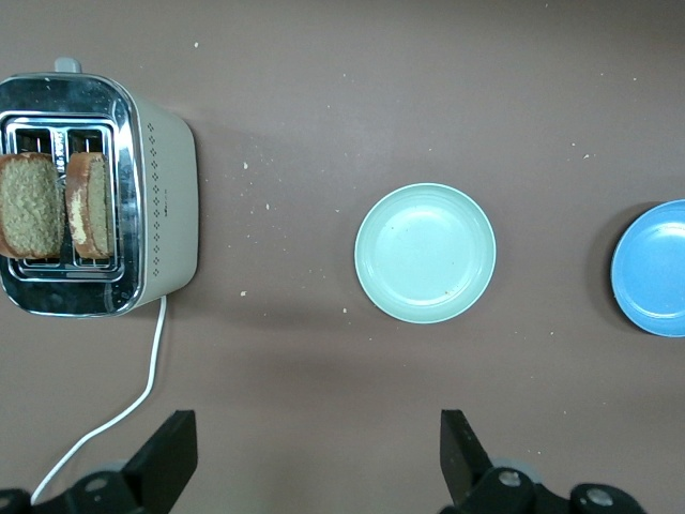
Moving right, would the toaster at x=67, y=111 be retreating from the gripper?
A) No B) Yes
A) No
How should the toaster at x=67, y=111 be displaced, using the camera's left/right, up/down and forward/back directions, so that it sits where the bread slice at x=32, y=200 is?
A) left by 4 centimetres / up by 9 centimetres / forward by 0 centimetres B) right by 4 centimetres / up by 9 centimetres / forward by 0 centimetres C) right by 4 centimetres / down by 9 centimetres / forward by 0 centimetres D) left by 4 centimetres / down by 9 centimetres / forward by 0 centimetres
D) left by 4 centimetres / down by 9 centimetres / forward by 0 centimetres
